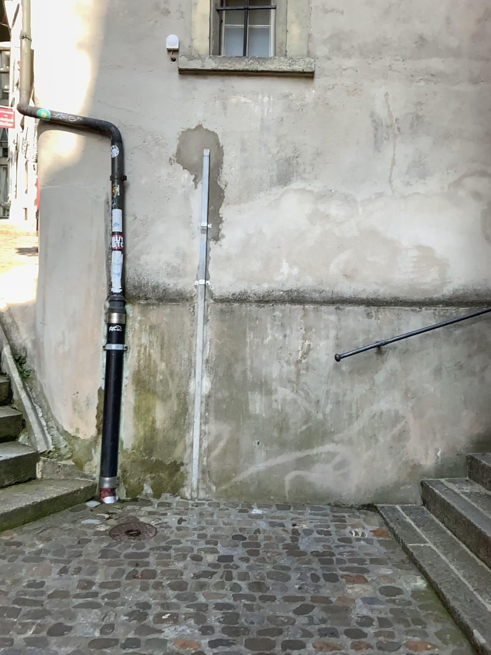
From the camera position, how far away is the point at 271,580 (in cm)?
252

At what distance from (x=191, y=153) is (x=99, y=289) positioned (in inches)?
43.7

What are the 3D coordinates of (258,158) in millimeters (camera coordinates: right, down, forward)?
(80, -1136, 3719)

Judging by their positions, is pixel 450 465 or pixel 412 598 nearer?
pixel 412 598

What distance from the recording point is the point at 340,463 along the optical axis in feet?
11.6

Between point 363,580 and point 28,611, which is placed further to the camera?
point 363,580

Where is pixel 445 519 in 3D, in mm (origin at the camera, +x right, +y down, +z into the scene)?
(1116, 1090, 3072)

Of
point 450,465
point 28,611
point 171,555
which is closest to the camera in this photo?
point 28,611

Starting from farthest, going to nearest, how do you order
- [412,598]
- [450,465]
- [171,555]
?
1. [450,465]
2. [171,555]
3. [412,598]

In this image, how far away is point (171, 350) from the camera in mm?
3596

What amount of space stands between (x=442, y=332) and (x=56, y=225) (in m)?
2.70

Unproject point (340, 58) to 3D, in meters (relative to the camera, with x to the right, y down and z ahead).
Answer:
(0.64, -1.81, 3.71)

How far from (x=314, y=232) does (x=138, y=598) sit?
243cm

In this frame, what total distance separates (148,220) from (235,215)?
0.59 meters

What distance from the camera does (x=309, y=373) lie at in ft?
11.8

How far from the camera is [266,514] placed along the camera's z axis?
10.7 ft

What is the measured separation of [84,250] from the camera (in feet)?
12.1

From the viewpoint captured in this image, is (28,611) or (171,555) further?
(171,555)

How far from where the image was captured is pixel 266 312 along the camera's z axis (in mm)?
3621

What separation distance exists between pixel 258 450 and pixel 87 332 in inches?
54.0

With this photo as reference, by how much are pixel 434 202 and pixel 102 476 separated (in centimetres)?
285

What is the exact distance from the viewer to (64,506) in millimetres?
3244

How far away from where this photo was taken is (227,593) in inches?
94.9
